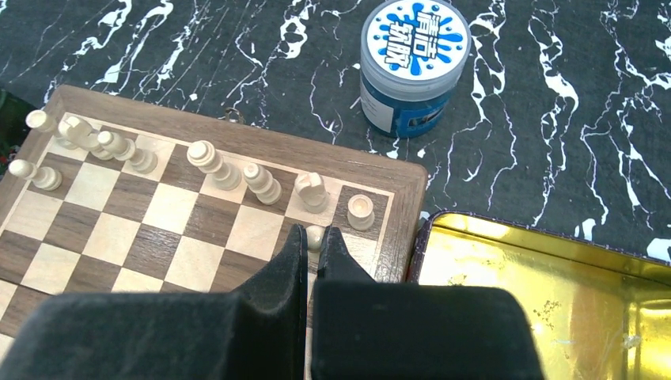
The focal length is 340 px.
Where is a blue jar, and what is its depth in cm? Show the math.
Location: (415, 33)
Edge pixels: (361, 68), (463, 68)
Apparent size = 463 - 361 = 102 px
Actual size ≈ 5.9 cm
Distance from the camera = focal length × actual size / apparent size = 340 × 5.9 / 102 = 19.7 cm
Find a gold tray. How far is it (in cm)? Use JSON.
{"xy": [590, 292], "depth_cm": 21.3}
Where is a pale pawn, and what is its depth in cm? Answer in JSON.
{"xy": [45, 177], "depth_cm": 23.0}
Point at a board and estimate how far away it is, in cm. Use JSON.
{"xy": [129, 231], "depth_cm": 22.4}
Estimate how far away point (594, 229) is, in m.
0.23
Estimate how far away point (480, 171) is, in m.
0.25
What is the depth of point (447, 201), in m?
0.24
